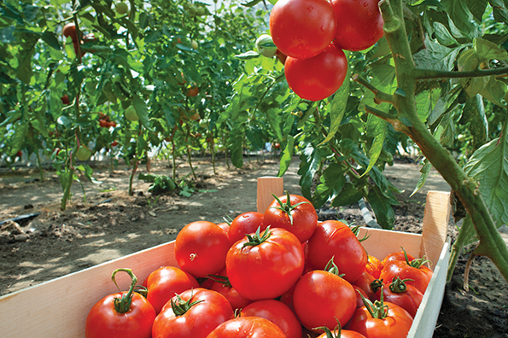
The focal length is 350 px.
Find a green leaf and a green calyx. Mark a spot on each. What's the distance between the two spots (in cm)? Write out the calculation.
Green leaf: pixel (286, 156), depth ≈ 58.2 cm
Green calyx: pixel (125, 297), depth ≈ 37.6 cm
Difference across the image ≈ 25.2 cm
Depth difference = 58.2 - 37.6 = 20.6 cm
Total distance = √(difference across the image² + depth difference²) = √(25.2² + 20.6²) = 32.5 cm
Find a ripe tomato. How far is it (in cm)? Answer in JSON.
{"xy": [265, 264], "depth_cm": 34.6}
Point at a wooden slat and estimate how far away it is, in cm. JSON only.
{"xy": [267, 191], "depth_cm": 54.2}
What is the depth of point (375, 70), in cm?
32.7
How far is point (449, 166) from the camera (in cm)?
26.6
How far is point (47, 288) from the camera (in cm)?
37.3
